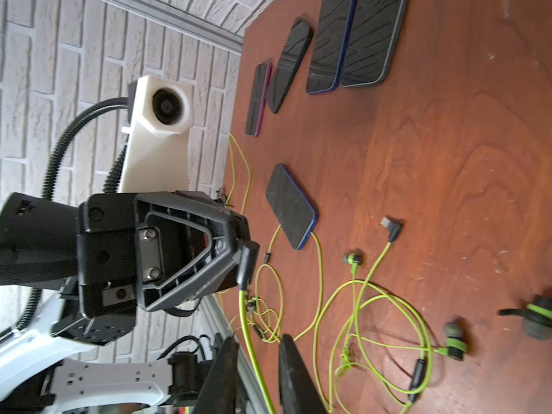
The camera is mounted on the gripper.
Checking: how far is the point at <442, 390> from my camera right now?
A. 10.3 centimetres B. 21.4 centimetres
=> B
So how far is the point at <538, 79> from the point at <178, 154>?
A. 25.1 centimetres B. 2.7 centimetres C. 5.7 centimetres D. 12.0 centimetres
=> A
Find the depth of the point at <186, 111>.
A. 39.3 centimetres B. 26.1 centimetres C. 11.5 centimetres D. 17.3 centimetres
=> D
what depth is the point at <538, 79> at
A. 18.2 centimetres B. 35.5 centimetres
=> A
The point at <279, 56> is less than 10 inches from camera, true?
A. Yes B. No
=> B
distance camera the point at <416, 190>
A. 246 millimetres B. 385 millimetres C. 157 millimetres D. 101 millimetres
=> A
